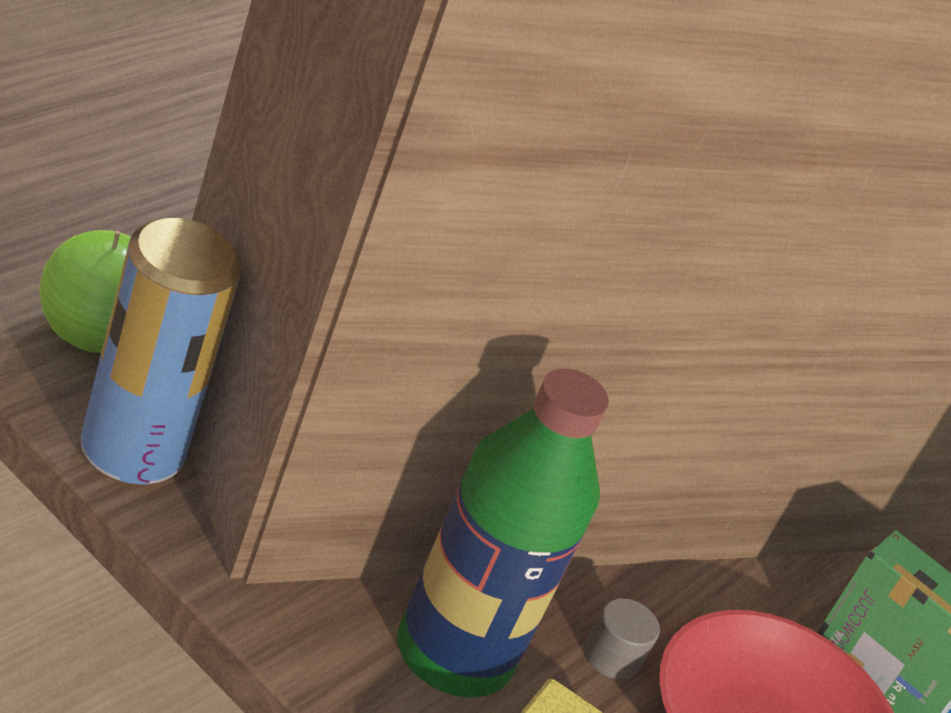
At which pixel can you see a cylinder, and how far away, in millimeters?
(621, 639), 918 millimeters

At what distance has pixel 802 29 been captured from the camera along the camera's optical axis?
773 mm

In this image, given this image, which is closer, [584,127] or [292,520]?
[584,127]

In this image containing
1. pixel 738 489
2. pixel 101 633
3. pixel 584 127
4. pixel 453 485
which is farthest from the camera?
pixel 101 633

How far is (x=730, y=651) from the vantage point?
3.145ft

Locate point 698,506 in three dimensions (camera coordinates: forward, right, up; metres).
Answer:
(0.986, 0.117, -0.079)

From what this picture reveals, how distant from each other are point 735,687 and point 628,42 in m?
0.36

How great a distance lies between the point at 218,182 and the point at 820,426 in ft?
1.09

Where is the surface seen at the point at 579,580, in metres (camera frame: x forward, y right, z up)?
(0.980, 0.054, -0.117)

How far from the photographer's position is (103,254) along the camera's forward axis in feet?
3.16

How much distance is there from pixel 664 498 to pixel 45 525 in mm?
1257

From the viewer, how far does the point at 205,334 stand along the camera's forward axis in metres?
0.87

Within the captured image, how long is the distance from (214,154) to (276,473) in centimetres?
17.1

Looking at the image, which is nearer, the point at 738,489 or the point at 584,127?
the point at 584,127

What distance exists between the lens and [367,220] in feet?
2.54

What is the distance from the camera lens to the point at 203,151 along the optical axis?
116.1cm

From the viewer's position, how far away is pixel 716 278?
86.4 cm

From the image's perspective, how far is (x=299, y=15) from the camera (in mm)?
824
